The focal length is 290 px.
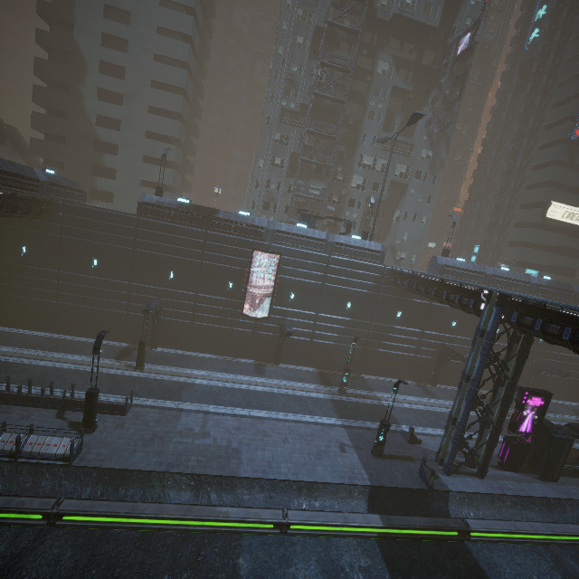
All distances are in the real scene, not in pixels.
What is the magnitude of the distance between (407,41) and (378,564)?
54.1 meters

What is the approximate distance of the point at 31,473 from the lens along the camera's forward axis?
13555mm

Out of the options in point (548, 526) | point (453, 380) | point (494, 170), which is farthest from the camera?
point (494, 170)

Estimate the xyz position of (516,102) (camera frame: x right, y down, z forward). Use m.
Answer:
(39.78, -32.79, 50.81)

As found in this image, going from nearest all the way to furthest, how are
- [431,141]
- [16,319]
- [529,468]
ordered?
1. [529,468]
2. [16,319]
3. [431,141]

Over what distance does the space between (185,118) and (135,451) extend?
131ft

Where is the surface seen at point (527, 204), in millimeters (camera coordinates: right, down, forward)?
(37698, -13377, 45781)

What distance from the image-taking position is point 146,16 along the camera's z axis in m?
34.7

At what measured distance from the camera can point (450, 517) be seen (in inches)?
621

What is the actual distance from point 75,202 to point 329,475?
31.2m

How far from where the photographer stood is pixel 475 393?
57.4 ft

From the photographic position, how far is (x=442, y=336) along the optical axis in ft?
104

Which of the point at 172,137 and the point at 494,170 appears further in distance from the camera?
the point at 494,170

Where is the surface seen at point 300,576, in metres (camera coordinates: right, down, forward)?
(0.48, 12.11, 12.20)

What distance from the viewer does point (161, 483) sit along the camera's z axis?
14.5 m

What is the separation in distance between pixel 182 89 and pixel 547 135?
5349cm

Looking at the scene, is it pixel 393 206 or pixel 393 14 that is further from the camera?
pixel 393 206

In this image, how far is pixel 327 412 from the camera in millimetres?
22906

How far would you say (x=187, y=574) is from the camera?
11477 millimetres

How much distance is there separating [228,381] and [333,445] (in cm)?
1002

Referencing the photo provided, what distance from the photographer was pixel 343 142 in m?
40.3

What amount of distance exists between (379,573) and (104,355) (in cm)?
2396
